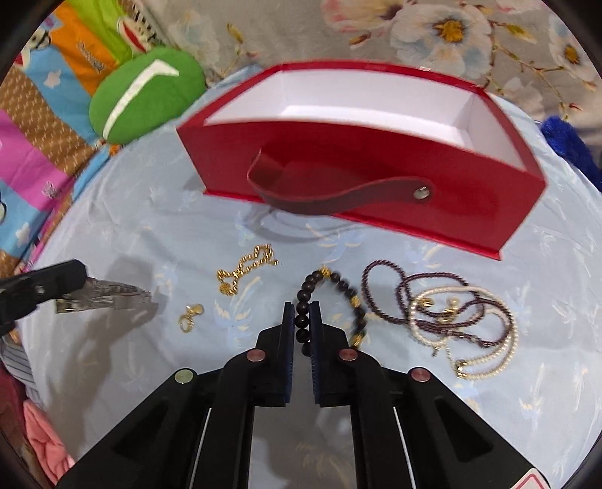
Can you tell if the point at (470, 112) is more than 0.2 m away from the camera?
Yes
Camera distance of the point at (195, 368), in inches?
5.8 in
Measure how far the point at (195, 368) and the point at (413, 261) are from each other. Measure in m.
0.189 m
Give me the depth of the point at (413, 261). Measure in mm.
172 mm
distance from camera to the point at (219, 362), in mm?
148 mm
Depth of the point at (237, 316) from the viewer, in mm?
167 mm
